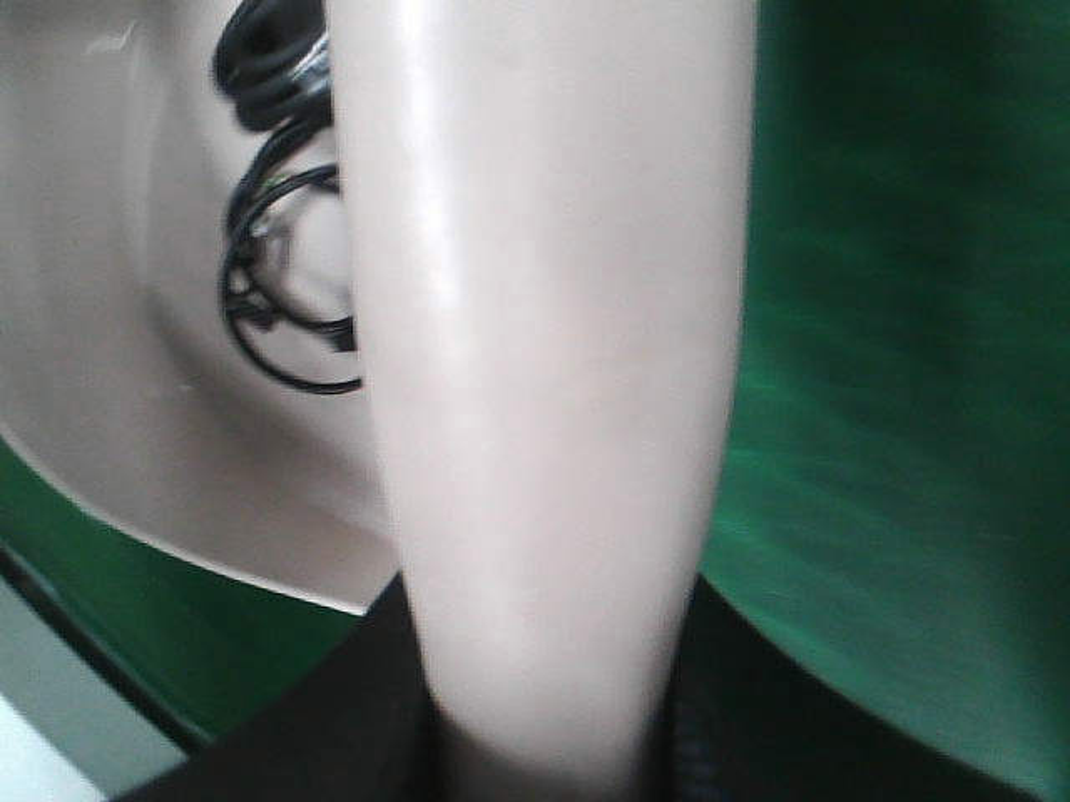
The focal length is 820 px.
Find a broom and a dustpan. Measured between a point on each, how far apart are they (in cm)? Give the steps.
Broom: at (544, 333), depth ~ 7.2 cm
Dustpan: at (117, 368), depth ~ 25.7 cm
Offset in the image plane ~ 12.9 cm
Depth offset = 25.7 - 7.2 = 18.5 cm
Straight-line distance = sqrt(offset in the image plane**2 + depth offset**2) = sqrt(12.9**2 + 18.5**2) = 22.6 cm
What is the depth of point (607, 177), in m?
0.070
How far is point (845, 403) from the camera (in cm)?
22.8
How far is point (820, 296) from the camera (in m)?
0.226
